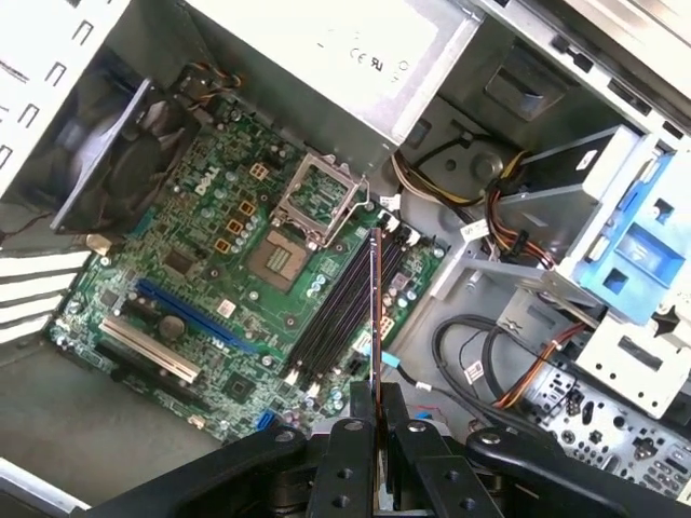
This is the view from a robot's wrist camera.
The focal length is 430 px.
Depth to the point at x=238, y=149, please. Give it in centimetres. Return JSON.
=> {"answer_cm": 34.8}
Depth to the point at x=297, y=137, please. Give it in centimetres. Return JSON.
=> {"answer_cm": 35.8}
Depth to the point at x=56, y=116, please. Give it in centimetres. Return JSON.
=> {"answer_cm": 19.2}
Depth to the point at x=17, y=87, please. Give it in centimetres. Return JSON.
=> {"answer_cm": 33.5}
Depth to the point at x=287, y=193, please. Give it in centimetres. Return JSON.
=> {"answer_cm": 34.0}
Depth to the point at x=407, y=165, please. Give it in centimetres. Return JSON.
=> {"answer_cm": 35.2}
